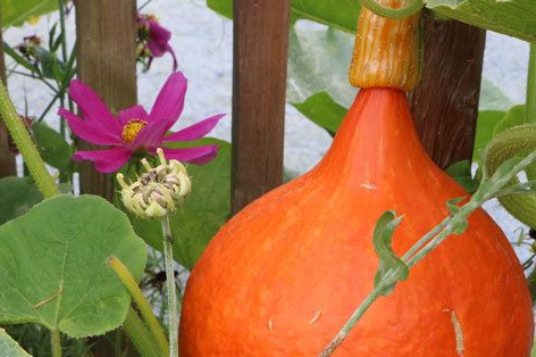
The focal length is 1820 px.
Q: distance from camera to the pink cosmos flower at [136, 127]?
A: 102.9 centimetres
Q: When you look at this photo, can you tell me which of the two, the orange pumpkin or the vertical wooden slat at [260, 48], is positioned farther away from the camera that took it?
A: the vertical wooden slat
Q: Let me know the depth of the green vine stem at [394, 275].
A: 78.9 centimetres
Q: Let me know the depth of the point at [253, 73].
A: 110.4 centimetres
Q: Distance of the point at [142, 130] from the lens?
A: 101.9 centimetres
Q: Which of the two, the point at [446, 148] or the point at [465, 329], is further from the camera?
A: the point at [446, 148]
